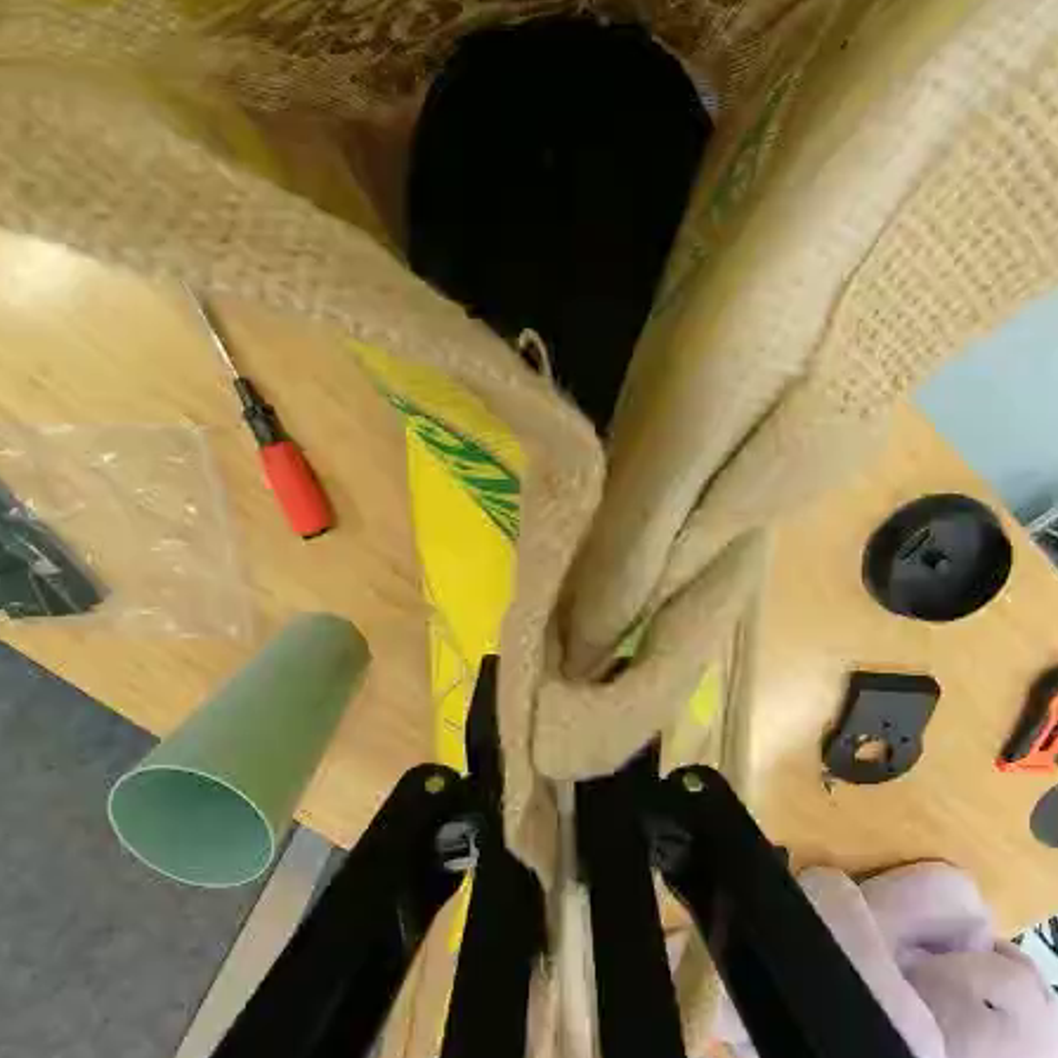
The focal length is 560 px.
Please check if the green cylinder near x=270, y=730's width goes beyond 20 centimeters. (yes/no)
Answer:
no
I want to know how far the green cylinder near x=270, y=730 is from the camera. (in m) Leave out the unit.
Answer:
0.326
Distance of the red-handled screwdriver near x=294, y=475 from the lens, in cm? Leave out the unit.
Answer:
38.0
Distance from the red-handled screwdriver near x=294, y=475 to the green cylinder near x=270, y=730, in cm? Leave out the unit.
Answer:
16.5
